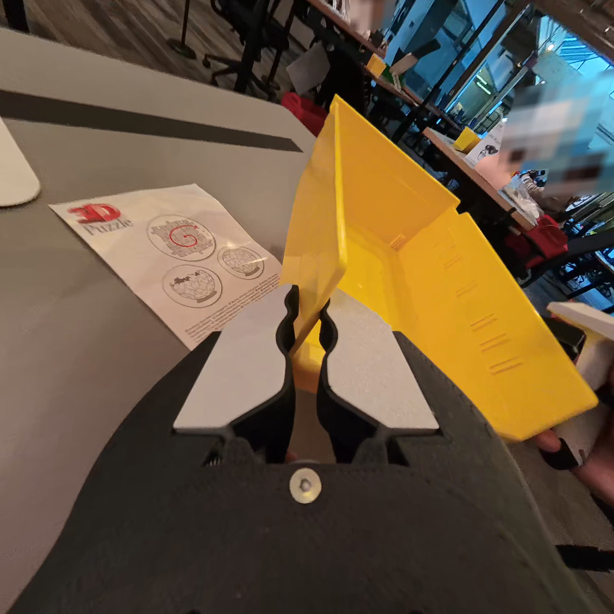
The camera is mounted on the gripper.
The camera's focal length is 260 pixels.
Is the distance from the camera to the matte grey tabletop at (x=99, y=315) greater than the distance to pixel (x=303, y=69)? No
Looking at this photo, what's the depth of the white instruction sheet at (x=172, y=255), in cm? 24.8 centimeters
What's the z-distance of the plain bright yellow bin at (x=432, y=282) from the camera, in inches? 12.5 inches
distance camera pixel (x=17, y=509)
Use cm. 12.5 centimeters
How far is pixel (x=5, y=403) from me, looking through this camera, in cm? 14.2 centimeters
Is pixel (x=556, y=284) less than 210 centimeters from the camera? No
